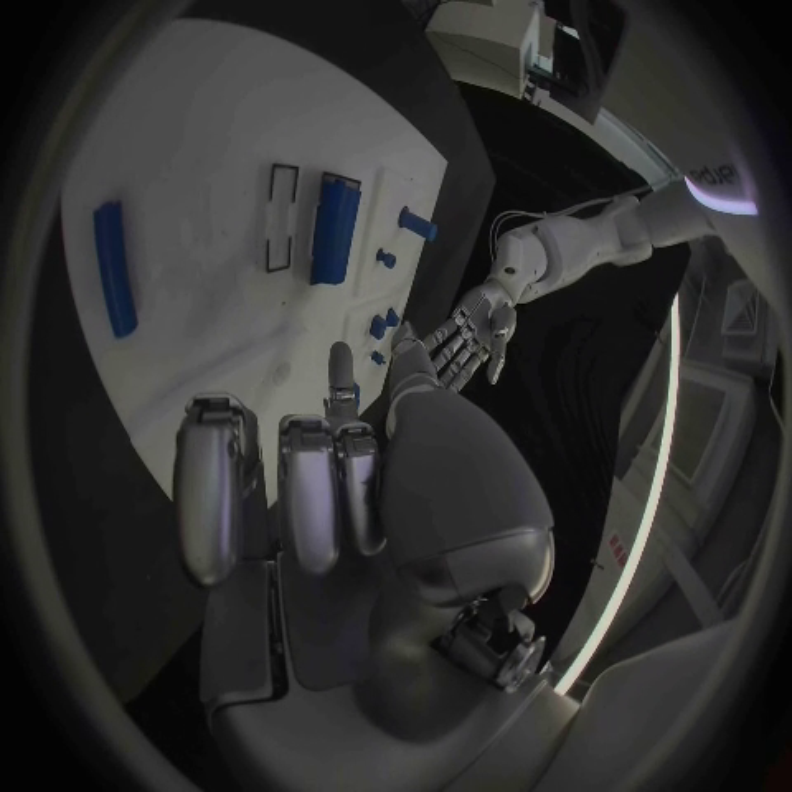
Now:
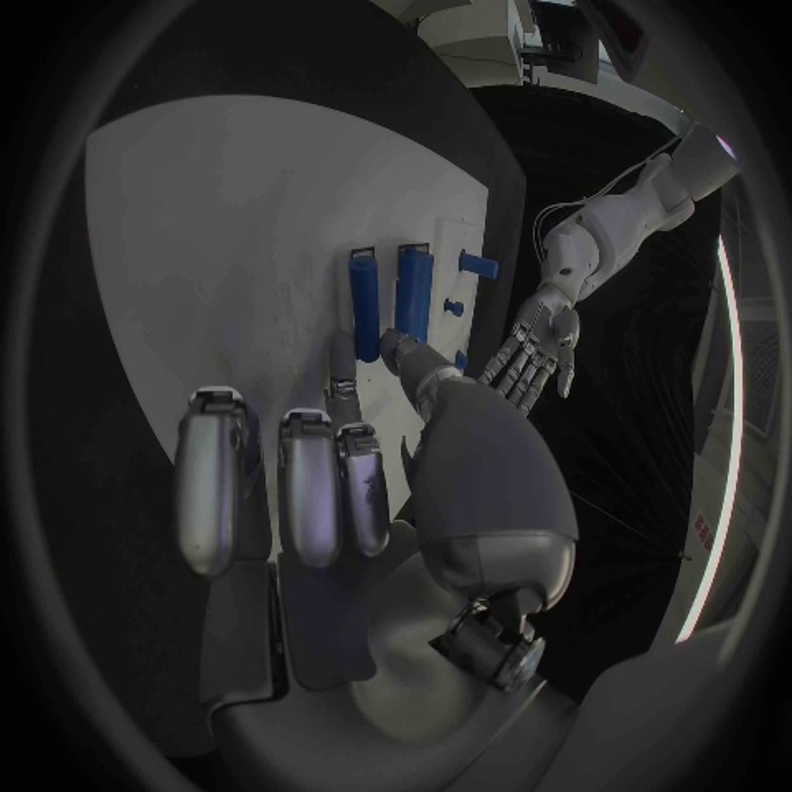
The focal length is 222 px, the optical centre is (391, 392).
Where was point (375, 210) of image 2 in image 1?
[314, 138]
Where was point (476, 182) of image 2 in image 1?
[435, 151]
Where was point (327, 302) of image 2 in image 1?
[248, 213]
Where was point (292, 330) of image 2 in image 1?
[209, 232]
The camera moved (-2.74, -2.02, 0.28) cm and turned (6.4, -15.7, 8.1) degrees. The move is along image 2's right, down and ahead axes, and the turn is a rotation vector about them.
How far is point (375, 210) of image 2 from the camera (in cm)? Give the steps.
Same point in image 1: (314, 138)
Lens distortion: too large to triangulate
Depth by eye ~ 13.9 cm
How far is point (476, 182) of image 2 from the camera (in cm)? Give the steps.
Same point in image 1: (435, 151)
Lens distortion: too large to triangulate
Depth by eye ~ 24.7 cm
